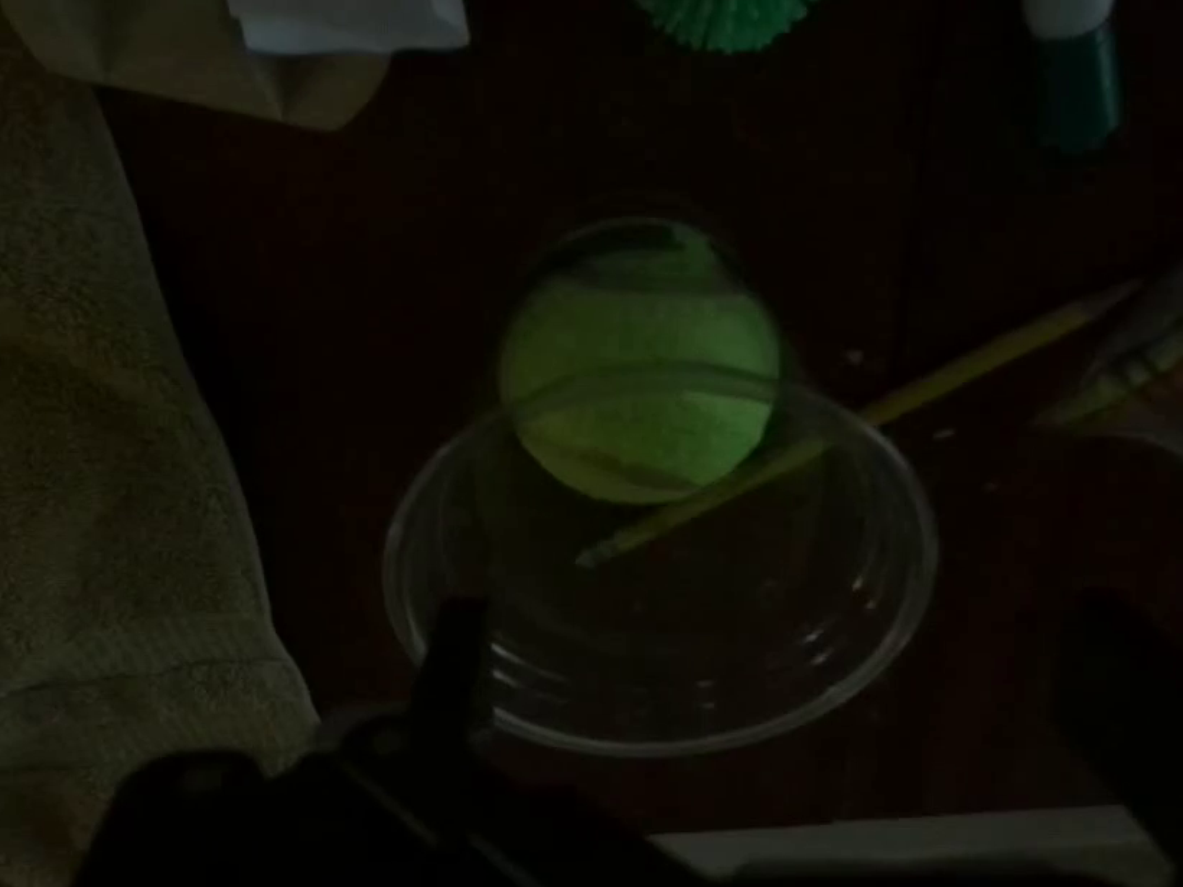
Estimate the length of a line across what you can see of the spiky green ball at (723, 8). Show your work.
Physical size ≈ 3.1 cm
Opposite edges: (642, 8), (808, 8)
Apparent size = 808 − 642 = 166 px
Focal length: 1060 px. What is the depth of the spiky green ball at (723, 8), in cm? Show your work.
Depth = focal length × physical size / apparent size = 1060 × 3.1 / 166 = 19.8 cm
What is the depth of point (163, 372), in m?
0.26
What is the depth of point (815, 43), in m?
0.22
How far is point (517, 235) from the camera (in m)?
0.25
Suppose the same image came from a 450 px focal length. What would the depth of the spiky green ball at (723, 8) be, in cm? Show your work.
Depth = focal length × physical size / apparent size = 450 × 3.1 / 166 = 8.4 cm
